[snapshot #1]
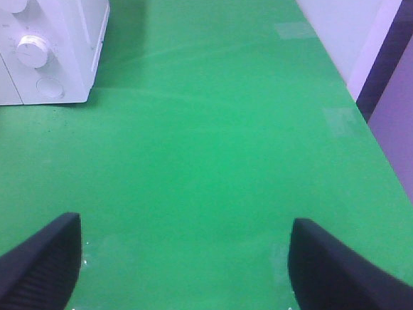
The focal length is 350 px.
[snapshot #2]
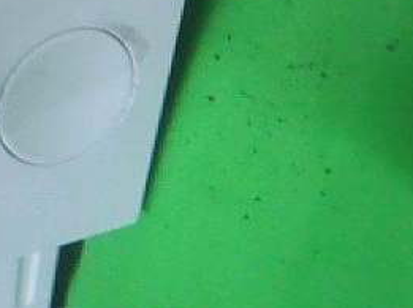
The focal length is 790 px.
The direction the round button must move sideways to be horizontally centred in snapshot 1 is right.
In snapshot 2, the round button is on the left.
